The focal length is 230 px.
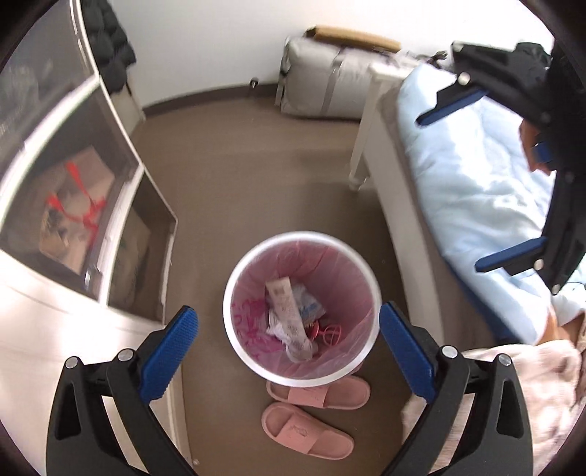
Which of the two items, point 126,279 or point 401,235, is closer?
point 401,235

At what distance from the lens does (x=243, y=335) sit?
356 millimetres

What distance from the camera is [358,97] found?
2.682ft

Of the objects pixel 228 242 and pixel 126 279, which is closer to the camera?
pixel 126 279

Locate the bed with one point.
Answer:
[475,176]

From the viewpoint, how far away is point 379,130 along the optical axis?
0.467 metres

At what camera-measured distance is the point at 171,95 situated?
39.56 inches

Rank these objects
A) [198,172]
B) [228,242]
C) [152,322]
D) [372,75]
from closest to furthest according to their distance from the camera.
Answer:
[372,75], [152,322], [228,242], [198,172]

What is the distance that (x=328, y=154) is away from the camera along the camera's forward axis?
888 millimetres

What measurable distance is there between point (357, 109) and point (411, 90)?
2.337ft

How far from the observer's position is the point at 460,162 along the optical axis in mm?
230

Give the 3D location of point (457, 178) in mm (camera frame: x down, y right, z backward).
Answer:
(-88, 221, -227)

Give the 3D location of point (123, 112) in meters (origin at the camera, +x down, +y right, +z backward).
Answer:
(-0.760, -0.950, -0.850)

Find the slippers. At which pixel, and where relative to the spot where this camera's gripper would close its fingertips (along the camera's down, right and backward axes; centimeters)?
(317,397), offset (32.2, 6.5, -30.9)

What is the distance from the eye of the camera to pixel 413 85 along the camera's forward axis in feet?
0.969

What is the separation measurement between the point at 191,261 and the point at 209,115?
86.4 cm

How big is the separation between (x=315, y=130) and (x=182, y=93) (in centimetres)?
84.8

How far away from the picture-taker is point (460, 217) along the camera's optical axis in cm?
21.0

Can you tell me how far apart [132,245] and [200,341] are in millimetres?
350
